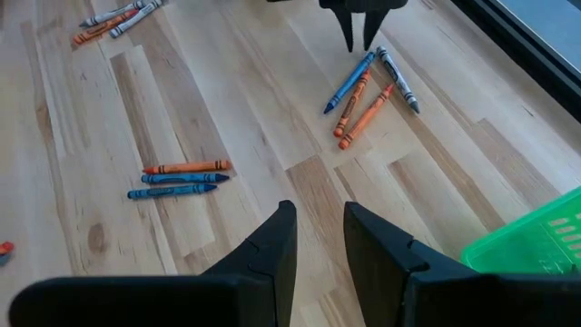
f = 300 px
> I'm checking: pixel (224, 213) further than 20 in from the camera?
no
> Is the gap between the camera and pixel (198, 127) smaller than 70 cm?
yes
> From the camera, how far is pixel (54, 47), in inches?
I'd estimate 15.5 in.
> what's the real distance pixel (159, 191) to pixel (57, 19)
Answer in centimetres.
About 32.7 cm apart.
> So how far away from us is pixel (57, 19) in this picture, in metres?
0.413 m or so.
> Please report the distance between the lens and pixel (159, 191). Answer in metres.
0.298 m from the camera.
